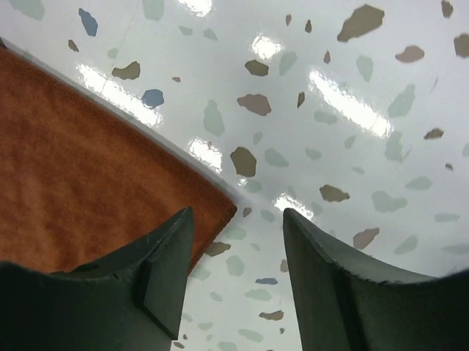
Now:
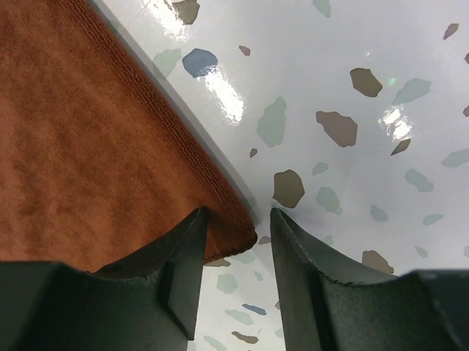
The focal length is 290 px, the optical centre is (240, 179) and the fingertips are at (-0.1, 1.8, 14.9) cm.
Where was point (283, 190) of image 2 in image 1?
[241, 164]
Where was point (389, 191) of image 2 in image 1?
[311, 134]
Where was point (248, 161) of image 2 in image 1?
[208, 153]
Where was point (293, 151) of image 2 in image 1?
[235, 133]
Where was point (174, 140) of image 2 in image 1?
[150, 153]
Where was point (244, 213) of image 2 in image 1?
[221, 195]
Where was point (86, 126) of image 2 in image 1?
[90, 173]
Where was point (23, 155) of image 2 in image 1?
[51, 215]
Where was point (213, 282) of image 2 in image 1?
[224, 270]
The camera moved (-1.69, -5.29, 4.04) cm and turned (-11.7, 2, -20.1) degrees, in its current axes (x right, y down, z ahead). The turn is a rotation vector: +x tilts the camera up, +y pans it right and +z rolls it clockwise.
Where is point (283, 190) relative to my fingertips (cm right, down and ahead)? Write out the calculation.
Same point in image 1: (241, 164)
Lens distortion: small
Corrected for the turn = (241, 164) rotated by (11.7, -2, 20.1) degrees = (247, 104)
Parallax in y = 104 - 190 = -86 px
Pixels from centre = 104 - 179 = -75 px
Depth = (focal length * move down - pixels from centre * move ahead) / parallax = (290 * (-5.29) - (-75) * 4.04) / (-86) = (-1534.1 - (-303)) / (-86) = -1231.1 / (-86) = 14.3 cm
Right of the camera = (x - centre x) * depth / focal length = (283 - 240) * 14.3 / 290 = 2.1 cm
Down from the camera = (y - centre y) * depth / focal length = (190 - 179) * 14.3 / 290 = 0.5 cm
From the fingertips = (right, down, depth) - fingertips = (2.1, 0.5, 14.3) - (-0.1, 1.8, 14.9) = (2.2, -1.3, -0.6) cm
Between the fingers? maybe
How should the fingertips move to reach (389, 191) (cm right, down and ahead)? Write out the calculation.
Same point in image 1: (311, 134)
Lens distortion: small
Corrected for the turn = (311, 134) rotated by (11.7, -2, 20.1) degrees = (325, 100)
Parallax in y = 100 - 191 = -91 px
Pixels from centre = 100 - 179 = -79 px
Depth = (focal length * move down - pixels from centre * move ahead) / parallax = (290 * (-5.29) - (-79) * 4.04) / (-91) = (-1534.1 - (-319.16)) / (-91) = -1214.94 / (-91) = 13.4 cm
Right of the camera = (x - centre x) * depth / focal length = (389 - 240) * 13.4 / 290 = 6.9 cm
Down from the camera = (y - centre y) * depth / focal length = (191 - 179) * 13.4 / 290 = 0.6 cm
From the fingertips = (right, down, depth) - fingertips = (6.9, 0.6, 13.4) - (-0.1, 1.8, 14.9) = (7.0, -1.2, -1.5) cm
Between the fingers? no
